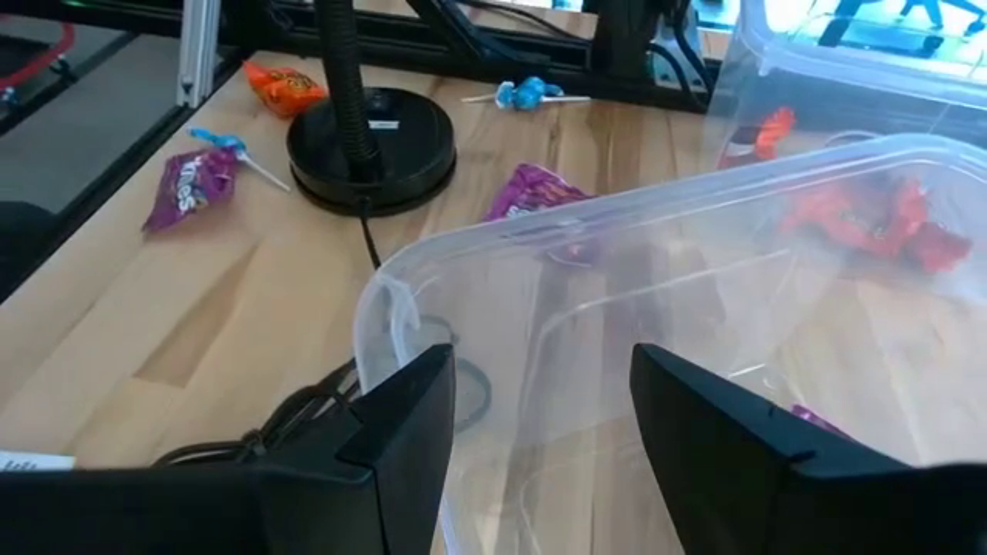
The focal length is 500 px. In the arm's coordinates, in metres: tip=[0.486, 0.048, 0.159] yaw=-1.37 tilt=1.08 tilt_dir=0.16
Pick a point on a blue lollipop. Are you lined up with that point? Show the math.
Blue lollipop: pixel (525, 93)
Spot straight below the gripper: (504, 548)
Error right in the picture ≈ 0.019 m
Error up in the picture ≈ 0.367 m
Picture right, in the arm's axes = (cos(yaw), sin(yaw)) = (cos(-1.37), sin(-1.37)) = (0.199, -0.980)
Picture up, in the arm's axes = (-sin(yaw), cos(yaw)) = (0.980, 0.199)
Move = error right × picture right + error up × picture up = 0.019 × (0.199, -0.980) + 0.367 × (0.980, 0.199) = (0.363, 0.054) m
Goal = tip + move = (0.486, 0.048) + (0.363, 0.054) = (0.849, 0.102) m
Distance to move = √(0.363² + 0.054²) = 0.367 m
Lined up (within 0.02 m)? 0.367 ≥ 0.02, so no
